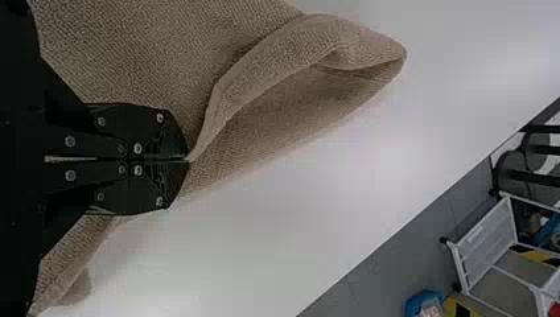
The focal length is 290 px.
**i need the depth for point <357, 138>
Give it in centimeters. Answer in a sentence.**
The z-distance from the camera to point <357, 138> is 30.4 cm.

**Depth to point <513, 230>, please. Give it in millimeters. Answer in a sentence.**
Point <513, 230> is at a depth of 1863 mm.

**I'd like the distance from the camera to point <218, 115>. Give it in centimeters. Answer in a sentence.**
In camera coordinates, point <218, 115> has a depth of 20.7 cm.

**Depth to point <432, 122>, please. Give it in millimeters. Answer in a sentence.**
Point <432, 122> is at a depth of 349 mm.

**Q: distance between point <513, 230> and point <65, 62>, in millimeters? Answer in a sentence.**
The distance of point <513, 230> from point <65, 62> is about 2411 mm.

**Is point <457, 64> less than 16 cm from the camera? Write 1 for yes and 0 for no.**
0

